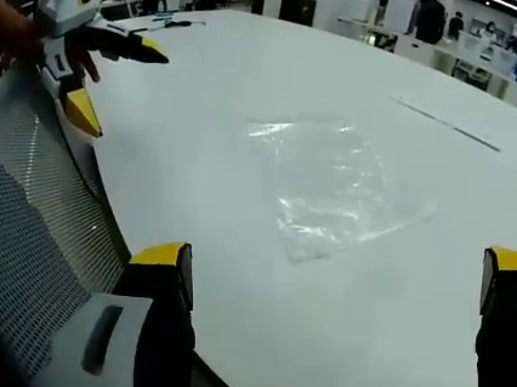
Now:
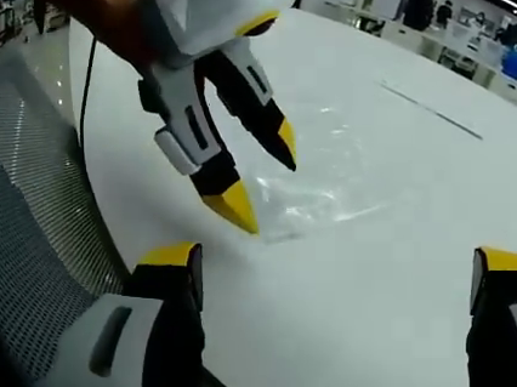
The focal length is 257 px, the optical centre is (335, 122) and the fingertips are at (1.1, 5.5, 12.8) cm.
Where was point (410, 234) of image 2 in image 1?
[431, 249]
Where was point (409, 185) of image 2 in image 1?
[429, 200]
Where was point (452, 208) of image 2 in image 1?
[470, 221]
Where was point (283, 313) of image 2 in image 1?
[308, 329]
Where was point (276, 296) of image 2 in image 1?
[301, 313]
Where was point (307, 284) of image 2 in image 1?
[332, 301]
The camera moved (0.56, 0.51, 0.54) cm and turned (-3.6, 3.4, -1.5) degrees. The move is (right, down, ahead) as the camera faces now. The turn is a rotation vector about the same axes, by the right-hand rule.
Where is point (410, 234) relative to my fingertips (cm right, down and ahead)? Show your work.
Same point in image 1: (431, 249)
Lens distortion: too large to triangulate
Estimated depth ≈ 24.1 cm
Right of the camera ≈ 7.9 cm
Down from the camera ≈ 11.7 cm
Offset = (right, down, depth) − fingertips = (7.9, 11.7, 24.1) − (1.1, 5.5, 12.8) = (6.8, 6.2, 11.3) cm
Would the fingertips close on that exact spot? no
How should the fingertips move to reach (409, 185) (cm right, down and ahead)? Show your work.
Same point in image 1: (429, 200)
Lens distortion: small
With the camera's turn undone = (429, 200) rotated by (3.6, -3.4, 1.5) degrees = (409, 183)
Parallax in y = 183 − 185 = -2 px, too small to triangulate
Estimated depth ≈ 31.2 cm
Right of the camera ≈ 9.5 cm
Down from the camera ≈ 8.1 cm
Offset = (right, down, depth) − fingertips = (9.5, 8.1, 31.2) − (1.1, 5.5, 12.8) = (8.4, 2.6, 18.4) cm
Would the fingertips close on that exact spot? no
